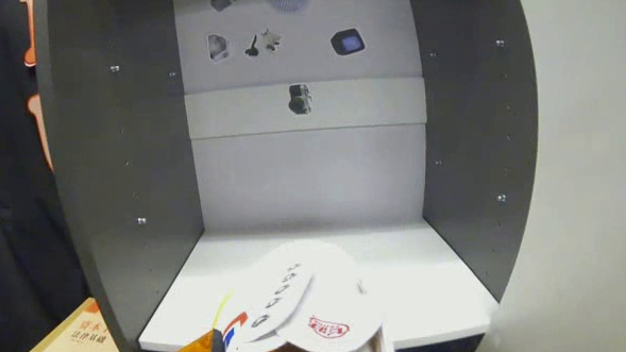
Question: For this image, is the tall open-fronted grey shoe cabinet at pixel column 112, row 113 less than 0.13 meters away from the camera? Write 1 for yes and 0 for no.
Answer: 0

Question: Using depth, how far is the spot at column 460, row 96 from the tall open-fronted grey shoe cabinet at pixel column 112, row 113? Measure in m. Tell me briefly.
Answer: Approximately 0.355 meters.

Question: What's the length of the vector from the spot at column 345, row 177 to the spot at column 442, row 153? Measure in m. Tell me briefly.
Answer: Roughly 0.142 meters.

Question: depth from camera for the spot at column 399, row 327
Measure in m. Answer in a sentence.
Answer: Its depth is about 0.263 meters.

